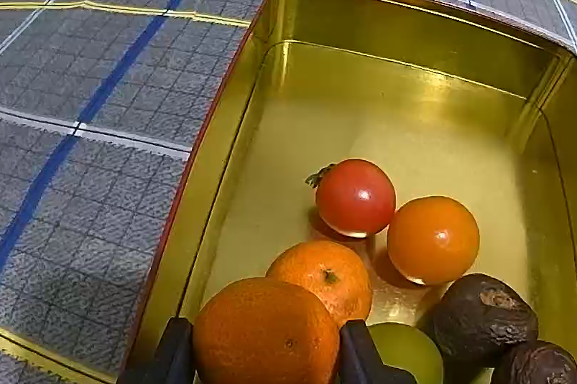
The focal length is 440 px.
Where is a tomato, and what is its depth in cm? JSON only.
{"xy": [355, 194], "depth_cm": 16.3}
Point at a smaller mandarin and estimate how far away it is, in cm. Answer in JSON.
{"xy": [322, 280], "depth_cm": 14.0}
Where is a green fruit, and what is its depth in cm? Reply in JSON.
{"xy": [409, 356], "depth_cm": 12.5}
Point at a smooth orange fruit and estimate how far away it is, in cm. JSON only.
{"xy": [433, 239], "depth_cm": 15.0}
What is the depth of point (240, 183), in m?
0.193
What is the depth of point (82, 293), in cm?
16.5
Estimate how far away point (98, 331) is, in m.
0.158
